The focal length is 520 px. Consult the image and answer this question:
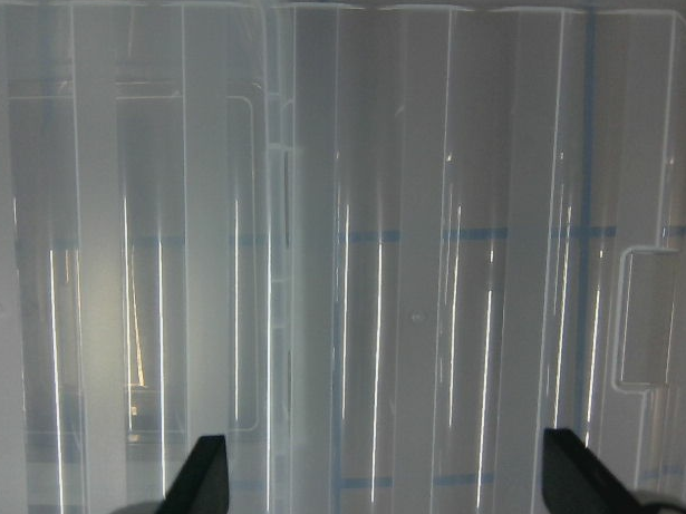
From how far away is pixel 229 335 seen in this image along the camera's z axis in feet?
1.58

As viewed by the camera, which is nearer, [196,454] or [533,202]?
[196,454]

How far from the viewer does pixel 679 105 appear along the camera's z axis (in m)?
0.47

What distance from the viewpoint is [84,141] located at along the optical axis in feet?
1.50

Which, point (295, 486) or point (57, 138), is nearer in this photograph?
point (57, 138)

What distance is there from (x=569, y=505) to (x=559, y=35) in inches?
17.36

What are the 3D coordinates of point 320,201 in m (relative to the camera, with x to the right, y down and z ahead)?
(-0.020, -0.051, 0.470)

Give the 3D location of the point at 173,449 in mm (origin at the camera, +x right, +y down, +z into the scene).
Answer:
(-160, 183, 491)

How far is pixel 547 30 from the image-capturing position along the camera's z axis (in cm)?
45.8

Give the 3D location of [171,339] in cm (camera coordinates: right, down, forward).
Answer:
(-15.8, 7.6, 47.9)

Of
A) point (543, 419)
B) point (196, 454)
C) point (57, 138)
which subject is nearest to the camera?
point (196, 454)

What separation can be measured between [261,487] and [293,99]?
36.4 cm

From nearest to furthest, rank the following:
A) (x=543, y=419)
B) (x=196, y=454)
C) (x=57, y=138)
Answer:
(x=196, y=454), (x=57, y=138), (x=543, y=419)

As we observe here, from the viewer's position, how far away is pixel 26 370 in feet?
1.57

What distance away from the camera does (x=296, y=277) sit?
1.563 feet

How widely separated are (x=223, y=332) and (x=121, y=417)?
0.13 m

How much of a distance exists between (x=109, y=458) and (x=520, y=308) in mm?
412

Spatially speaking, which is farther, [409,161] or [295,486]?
[295,486]

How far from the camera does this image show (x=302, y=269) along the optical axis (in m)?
0.48

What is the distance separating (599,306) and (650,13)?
0.27 metres

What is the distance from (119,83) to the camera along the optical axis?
0.45m

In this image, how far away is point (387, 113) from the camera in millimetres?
463

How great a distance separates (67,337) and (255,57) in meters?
0.31
